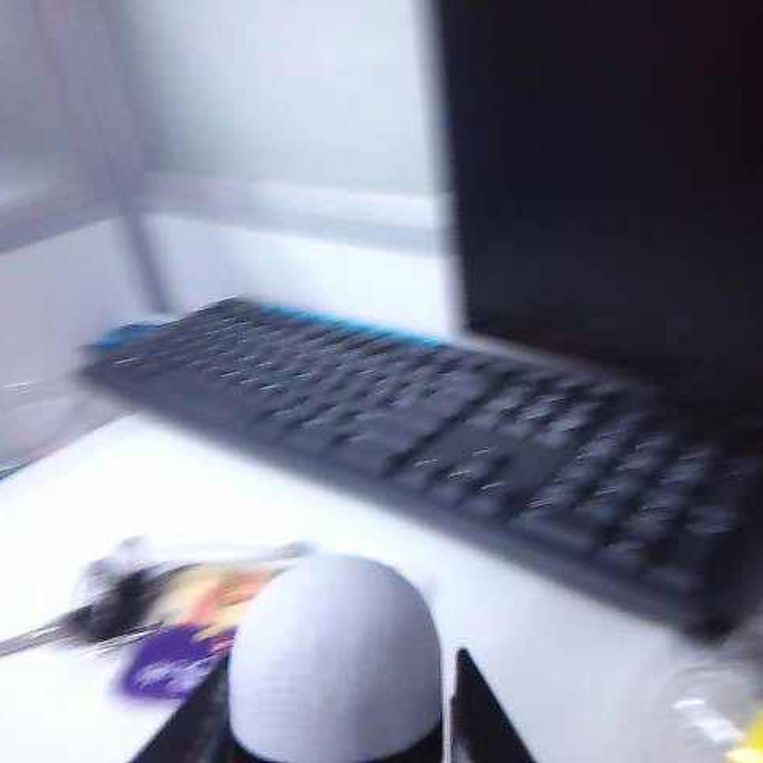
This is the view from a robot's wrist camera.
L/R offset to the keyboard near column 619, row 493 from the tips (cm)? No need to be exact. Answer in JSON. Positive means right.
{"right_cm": 9}

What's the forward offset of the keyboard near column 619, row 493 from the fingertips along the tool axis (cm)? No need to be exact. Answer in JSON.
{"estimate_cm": 18}

